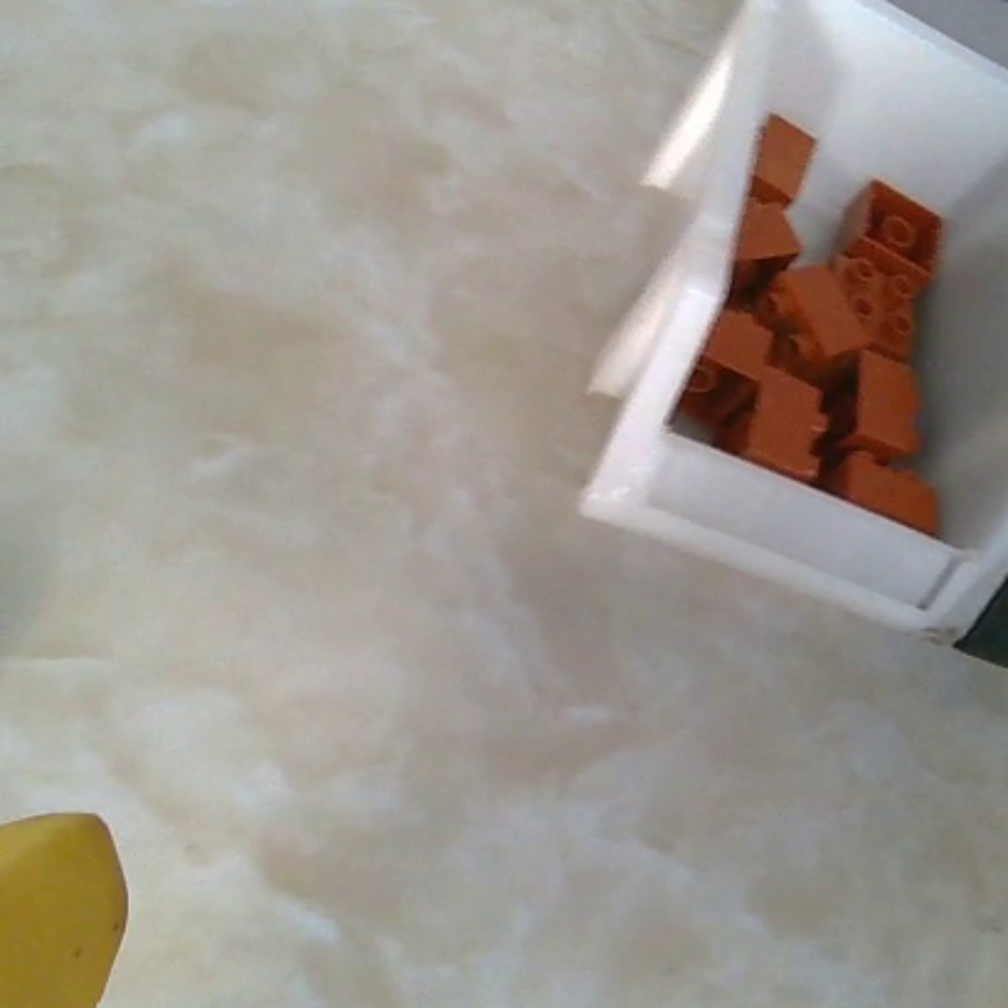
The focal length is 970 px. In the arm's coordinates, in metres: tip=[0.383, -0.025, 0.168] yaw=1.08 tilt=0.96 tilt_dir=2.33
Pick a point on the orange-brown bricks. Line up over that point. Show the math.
Orange-brown bricks: pixel (821, 363)
Going straight down, the gripper lands at: (328, 923)
Error right in the picture ≈ 0.125 m
Error up in the picture ≈ 0.162 m
Picture right, in the arm's axes = (cos(yaw), sin(yaw)) = (cos(1.08), sin(1.08)) = (0.471, 0.882)
Picture up, in the arm's axes = (-sin(yaw), cos(yaw)) = (-0.882, 0.471)
Move = error right · picture right + error up · picture up = 0.125 · (0.471, 0.882) + 0.162 · (-0.882, 0.471) = (-0.084, 0.187) m
Goal = tip + move = (0.383, -0.025) + (-0.084, 0.187) = (0.299, 0.162) m
Length of the move = √((-0.084)² + 0.187²) = 0.205 m
Lined up before moving (within 0.02 m)? 0.205 ≥ 0.02, so no
